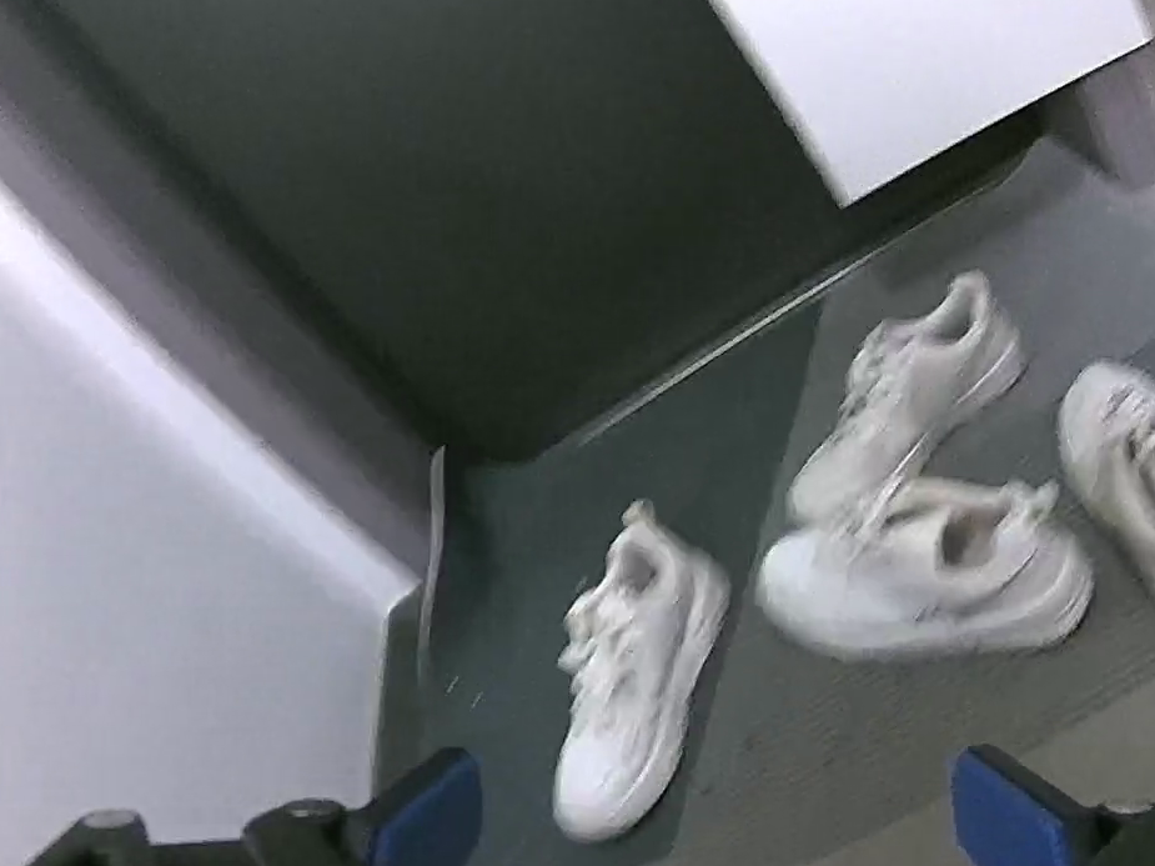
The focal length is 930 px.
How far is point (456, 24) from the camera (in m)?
0.86
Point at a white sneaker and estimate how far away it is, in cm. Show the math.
Pixel: (643, 626)
Endpoints: (576, 839), (670, 535)
Size in pixels = √((670 - 576)² + (839 - 535)²) = 318 px
Real size ≈ 27.4 cm
Distance from the camera = focal length × real size / size in pixels = 930 × 27.4 / 318 = 80.1 cm
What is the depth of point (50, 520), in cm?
68.1
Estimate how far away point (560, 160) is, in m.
0.98
